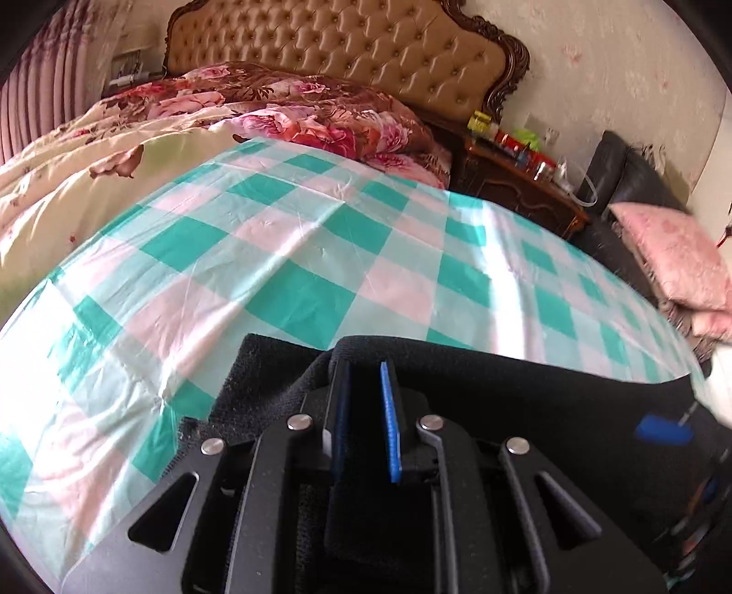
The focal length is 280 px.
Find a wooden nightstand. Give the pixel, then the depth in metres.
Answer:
(516, 177), 0.834 metres

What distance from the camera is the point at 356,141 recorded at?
22.93 inches

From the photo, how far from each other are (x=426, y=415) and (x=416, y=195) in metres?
0.369

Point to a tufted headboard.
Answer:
[343,46]

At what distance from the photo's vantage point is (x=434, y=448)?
0.233 ft

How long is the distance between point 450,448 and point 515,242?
0.356 metres

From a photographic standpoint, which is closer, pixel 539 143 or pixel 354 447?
pixel 354 447

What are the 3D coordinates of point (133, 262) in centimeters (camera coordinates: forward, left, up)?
(15.8, 17.3, 2.8)

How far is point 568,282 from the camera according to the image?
1.049 ft

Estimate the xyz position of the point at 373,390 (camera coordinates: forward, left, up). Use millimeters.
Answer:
(123, -4, -41)

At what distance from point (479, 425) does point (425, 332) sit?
0.083 metres

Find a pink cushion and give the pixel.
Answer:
(676, 260)

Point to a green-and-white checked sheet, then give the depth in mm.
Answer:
(283, 256), 206 mm

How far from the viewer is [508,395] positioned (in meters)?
0.138

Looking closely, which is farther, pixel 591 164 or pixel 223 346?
pixel 591 164

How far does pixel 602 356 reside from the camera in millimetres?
231

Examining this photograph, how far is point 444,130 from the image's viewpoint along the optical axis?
1.062 m

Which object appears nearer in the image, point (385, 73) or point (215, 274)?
point (215, 274)

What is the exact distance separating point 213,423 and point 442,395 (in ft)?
0.355

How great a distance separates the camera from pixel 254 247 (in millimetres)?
203

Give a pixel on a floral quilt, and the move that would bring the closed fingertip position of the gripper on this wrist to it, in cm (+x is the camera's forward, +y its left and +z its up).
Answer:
(192,114), offset (39.5, 45.9, 53.0)

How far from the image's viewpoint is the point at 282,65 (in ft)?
3.362
